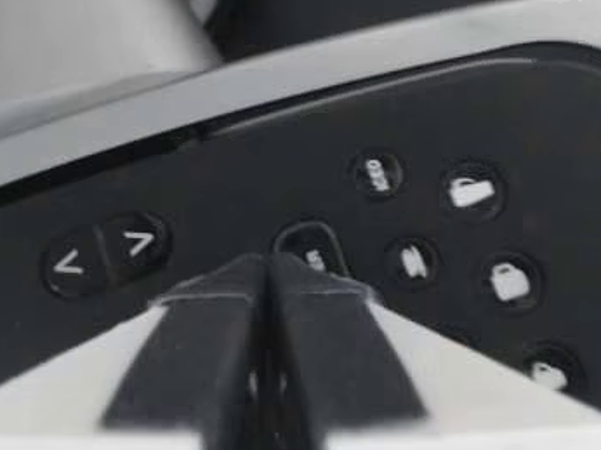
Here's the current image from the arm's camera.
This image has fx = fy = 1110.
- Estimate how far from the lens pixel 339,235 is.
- Approximately 182 mm
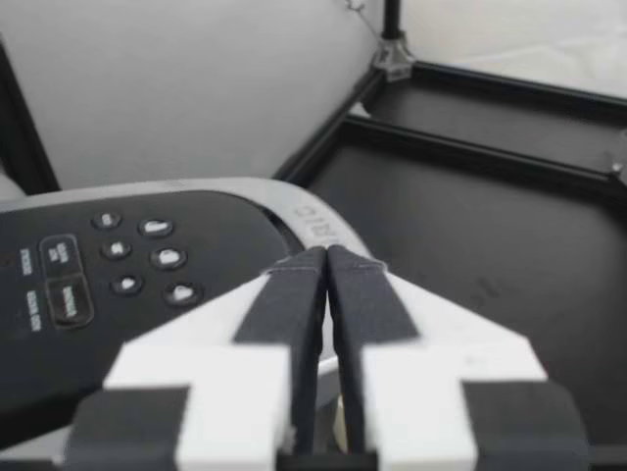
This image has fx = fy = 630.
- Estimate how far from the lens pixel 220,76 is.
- Approximately 500 mm
